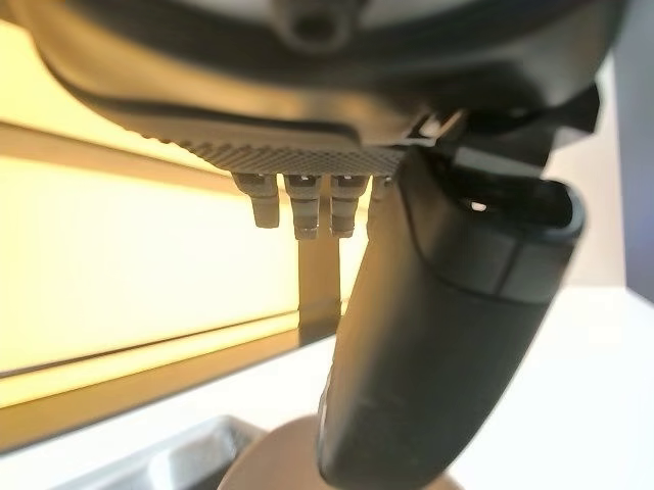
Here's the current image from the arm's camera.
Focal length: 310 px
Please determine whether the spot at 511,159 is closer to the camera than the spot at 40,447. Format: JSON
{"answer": true}
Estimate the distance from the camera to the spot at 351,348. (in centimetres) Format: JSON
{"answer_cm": 8}
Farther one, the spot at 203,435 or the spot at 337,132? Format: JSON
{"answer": "spot at 203,435"}
